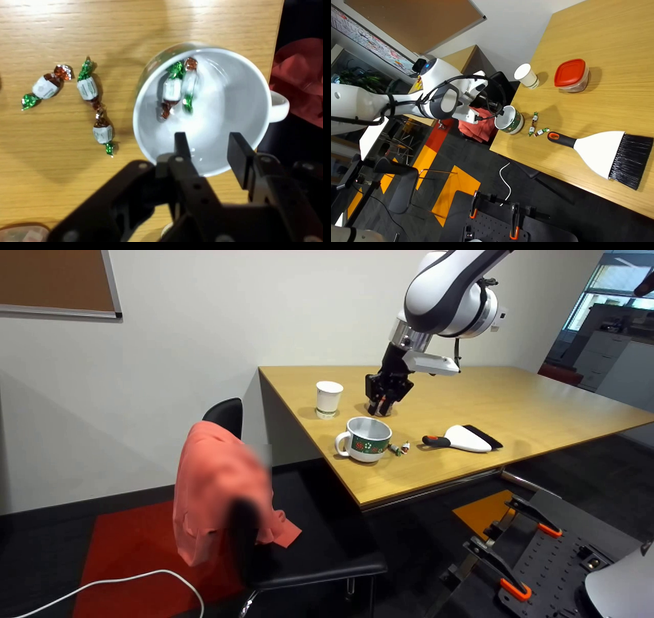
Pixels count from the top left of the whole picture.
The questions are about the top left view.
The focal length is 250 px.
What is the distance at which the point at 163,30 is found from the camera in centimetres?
26.0

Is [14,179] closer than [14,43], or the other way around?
[14,43]

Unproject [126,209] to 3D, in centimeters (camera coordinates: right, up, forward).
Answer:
(-1.4, -3.6, 10.0)

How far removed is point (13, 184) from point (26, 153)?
0.052m

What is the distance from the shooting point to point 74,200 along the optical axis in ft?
1.102

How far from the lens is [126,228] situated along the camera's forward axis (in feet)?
0.331

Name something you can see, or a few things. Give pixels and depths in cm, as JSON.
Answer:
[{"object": "upright mug", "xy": [230, 90], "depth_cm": 27.1}]

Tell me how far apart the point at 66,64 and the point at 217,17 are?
168mm

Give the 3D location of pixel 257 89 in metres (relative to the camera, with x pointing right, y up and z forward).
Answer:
(0.084, 0.028, 0.217)

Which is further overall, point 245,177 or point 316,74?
point 316,74

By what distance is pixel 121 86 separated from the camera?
0.280m

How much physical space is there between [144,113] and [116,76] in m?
0.060

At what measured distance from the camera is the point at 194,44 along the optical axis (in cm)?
22.9

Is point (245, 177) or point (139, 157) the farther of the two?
point (139, 157)

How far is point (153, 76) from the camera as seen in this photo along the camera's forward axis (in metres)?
0.188

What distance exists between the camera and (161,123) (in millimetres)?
286

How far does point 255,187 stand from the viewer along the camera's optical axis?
0.119 m

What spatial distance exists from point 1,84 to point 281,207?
0.936 feet
